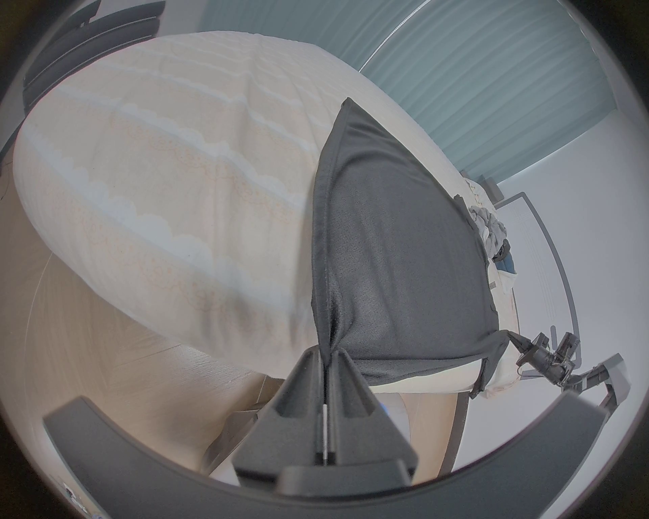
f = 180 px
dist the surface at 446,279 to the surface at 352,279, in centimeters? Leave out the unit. 18.3
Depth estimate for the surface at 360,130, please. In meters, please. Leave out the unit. 0.246
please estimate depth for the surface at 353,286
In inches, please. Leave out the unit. 5.4
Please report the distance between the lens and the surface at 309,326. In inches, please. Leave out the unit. 4.4
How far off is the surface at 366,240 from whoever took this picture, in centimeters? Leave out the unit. 16.2
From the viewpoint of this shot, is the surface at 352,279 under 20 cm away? yep
